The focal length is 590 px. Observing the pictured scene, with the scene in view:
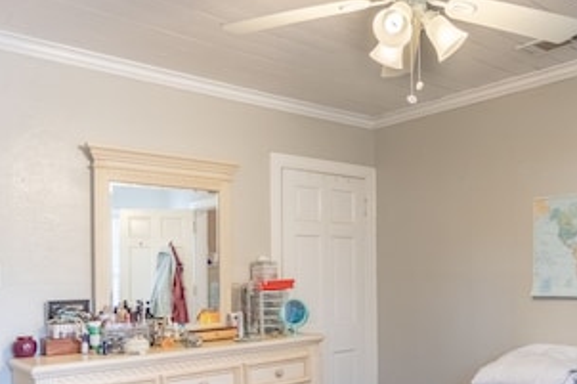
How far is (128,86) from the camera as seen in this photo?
359 cm

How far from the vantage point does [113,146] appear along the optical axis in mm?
3497

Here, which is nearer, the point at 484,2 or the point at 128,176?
the point at 484,2

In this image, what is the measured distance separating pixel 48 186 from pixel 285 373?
1.59m

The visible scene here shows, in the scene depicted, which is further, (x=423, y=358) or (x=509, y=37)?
(x=423, y=358)

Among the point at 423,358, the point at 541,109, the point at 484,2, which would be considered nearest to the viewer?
the point at 484,2

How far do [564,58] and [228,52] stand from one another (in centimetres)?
179

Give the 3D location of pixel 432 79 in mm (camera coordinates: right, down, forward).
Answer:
(873, -666, 3561)

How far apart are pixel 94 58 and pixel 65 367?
5.34 feet

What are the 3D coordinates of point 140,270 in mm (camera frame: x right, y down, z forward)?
(-811, 459, 3500)

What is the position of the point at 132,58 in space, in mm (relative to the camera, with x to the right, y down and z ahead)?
(-796, -687, 3500)

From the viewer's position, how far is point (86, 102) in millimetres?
3458

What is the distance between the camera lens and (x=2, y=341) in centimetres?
309

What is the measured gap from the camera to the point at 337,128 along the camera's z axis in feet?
14.4

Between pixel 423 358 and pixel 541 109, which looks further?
pixel 423 358

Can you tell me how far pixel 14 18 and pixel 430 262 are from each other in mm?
2675

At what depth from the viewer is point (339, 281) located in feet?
14.0

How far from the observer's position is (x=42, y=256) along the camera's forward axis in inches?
128

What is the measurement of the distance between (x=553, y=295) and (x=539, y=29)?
1.80m

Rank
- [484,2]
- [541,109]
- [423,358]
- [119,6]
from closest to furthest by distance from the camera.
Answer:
[484,2]
[119,6]
[541,109]
[423,358]

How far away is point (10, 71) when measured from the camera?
3273 millimetres

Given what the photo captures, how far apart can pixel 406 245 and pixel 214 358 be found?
171cm

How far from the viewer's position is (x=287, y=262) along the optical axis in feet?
13.3
